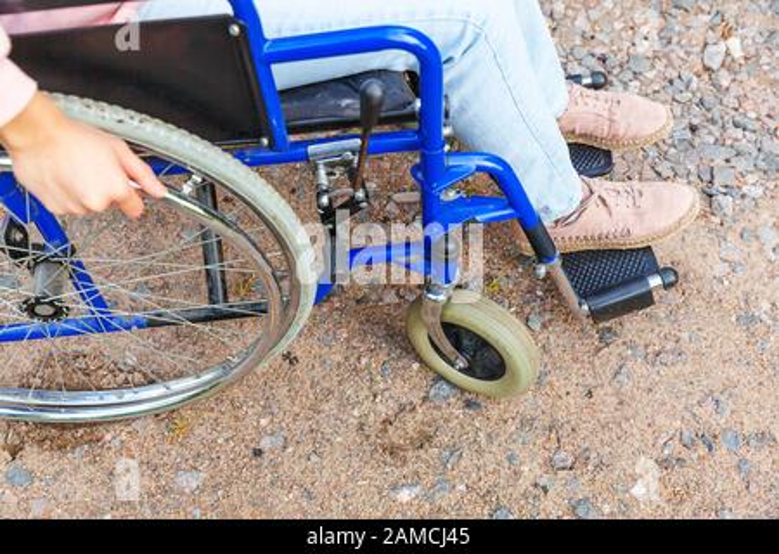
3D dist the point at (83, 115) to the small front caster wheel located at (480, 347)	0.7m
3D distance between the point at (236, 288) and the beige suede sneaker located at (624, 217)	0.5m
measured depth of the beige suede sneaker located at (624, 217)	1.9m
